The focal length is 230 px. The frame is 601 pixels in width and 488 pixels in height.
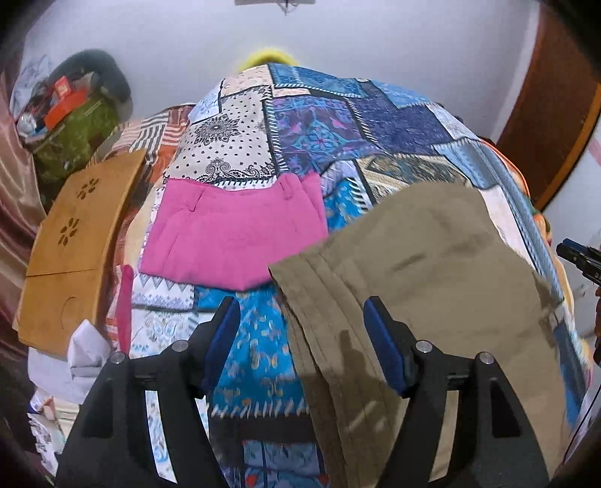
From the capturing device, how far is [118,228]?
0.335m

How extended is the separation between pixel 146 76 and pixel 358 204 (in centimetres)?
140.0

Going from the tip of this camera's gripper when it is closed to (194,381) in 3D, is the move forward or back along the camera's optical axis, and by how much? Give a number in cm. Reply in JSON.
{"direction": "back", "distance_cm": 7.0}

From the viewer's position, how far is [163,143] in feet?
1.853

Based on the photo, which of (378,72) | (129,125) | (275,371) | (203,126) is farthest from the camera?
(378,72)

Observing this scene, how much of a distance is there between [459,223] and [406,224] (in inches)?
2.43

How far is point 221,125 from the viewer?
16.04 inches

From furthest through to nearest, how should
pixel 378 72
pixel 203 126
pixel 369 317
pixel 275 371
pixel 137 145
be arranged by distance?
1. pixel 378 72
2. pixel 137 145
3. pixel 203 126
4. pixel 275 371
5. pixel 369 317

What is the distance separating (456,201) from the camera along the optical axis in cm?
24.1

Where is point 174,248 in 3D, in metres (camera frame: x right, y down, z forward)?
(-0.162, 0.009, 0.264)

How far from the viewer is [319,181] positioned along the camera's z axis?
1.044 ft

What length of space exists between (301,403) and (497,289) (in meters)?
0.199

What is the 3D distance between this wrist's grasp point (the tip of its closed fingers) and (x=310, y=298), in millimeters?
59

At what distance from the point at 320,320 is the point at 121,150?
0.727 metres

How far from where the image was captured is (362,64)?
103.9 cm

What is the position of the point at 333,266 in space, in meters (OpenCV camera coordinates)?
(0.029, 0.022, 0.207)

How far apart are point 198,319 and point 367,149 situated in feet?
1.182

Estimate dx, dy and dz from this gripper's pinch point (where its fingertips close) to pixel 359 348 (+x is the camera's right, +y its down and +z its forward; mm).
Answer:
(41, 40, 16)

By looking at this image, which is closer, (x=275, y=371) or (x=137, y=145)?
(x=275, y=371)

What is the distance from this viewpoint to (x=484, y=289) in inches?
6.09

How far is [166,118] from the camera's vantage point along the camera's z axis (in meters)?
0.600

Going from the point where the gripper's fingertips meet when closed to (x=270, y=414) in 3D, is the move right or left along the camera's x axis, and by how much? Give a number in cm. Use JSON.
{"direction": "left", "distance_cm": 2.6}

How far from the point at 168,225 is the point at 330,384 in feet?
0.924

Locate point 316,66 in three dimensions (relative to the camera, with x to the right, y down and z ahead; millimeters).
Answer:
(82, -998, 1034)

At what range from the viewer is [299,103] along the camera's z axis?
1.429 feet

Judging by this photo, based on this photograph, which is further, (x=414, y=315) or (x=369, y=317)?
(x=414, y=315)

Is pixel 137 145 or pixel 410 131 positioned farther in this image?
pixel 137 145
